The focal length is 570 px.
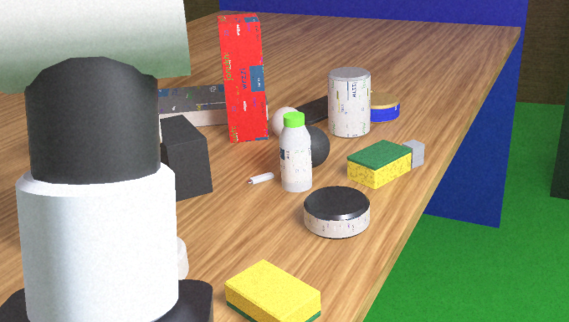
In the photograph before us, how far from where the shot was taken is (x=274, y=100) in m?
1.19

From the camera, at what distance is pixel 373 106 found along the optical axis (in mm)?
1036

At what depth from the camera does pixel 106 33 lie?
20.8 cm

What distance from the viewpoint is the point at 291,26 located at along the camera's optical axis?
183.1 centimetres

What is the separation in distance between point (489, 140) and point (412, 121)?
0.93 meters

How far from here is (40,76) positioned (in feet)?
0.71

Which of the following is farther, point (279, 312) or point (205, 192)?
point (205, 192)

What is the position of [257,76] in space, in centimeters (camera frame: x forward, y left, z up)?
(95.8, 4.5, 14.1)

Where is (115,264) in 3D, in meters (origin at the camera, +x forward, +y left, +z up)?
(0.224, 0.066, -0.040)

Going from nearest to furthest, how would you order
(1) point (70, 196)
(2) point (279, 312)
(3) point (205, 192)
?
(1) point (70, 196)
(2) point (279, 312)
(3) point (205, 192)

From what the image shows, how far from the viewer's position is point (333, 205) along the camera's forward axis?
0.72 metres

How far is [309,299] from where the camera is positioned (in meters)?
0.56

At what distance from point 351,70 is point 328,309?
50.2 cm

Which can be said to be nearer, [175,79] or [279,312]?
[279,312]

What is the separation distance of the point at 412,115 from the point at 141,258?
910 mm

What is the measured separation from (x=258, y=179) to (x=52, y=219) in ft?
2.10

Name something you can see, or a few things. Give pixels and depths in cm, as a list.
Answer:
- sponge [378, 164]: 81.2 cm
- box [186, 157]: 80.2 cm
- can [383, 108]: 103.2 cm

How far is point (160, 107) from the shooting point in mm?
1092
